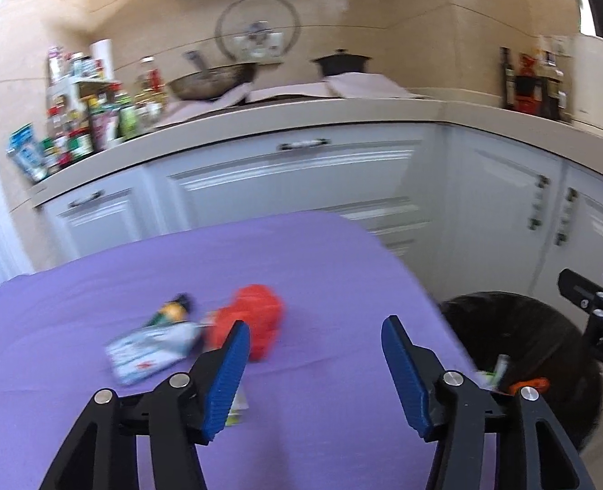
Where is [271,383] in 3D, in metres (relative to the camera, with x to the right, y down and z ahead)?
(-0.023, 0.100, 0.183)

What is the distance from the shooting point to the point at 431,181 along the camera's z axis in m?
0.739

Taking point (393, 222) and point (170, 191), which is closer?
point (170, 191)

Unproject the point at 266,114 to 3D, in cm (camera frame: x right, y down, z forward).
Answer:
(-8.1, -29.3, 57.4)

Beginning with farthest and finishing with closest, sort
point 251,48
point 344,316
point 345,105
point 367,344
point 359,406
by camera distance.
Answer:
point 251,48 > point 345,105 > point 344,316 > point 367,344 > point 359,406

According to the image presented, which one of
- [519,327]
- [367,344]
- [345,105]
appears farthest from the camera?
[345,105]

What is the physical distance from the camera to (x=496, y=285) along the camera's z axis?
58.8cm

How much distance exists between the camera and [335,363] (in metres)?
0.192

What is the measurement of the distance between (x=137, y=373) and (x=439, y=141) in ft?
2.717

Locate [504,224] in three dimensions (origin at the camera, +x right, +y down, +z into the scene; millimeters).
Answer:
(478, -54, 529)

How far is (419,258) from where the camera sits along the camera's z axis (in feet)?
2.872

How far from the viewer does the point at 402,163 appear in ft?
2.298

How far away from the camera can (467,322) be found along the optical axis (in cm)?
32.8

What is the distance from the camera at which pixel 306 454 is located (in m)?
0.132

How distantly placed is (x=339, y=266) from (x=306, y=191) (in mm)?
428

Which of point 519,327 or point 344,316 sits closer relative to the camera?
point 344,316

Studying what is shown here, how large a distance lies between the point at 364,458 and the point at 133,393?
0.604ft

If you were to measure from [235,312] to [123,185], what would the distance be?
1.962 ft

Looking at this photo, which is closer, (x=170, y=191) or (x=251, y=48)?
(x=170, y=191)

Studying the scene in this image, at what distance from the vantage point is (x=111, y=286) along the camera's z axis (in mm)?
315

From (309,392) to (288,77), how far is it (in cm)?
117.2

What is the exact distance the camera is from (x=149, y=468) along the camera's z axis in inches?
4.70

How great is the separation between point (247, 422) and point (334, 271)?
180 mm
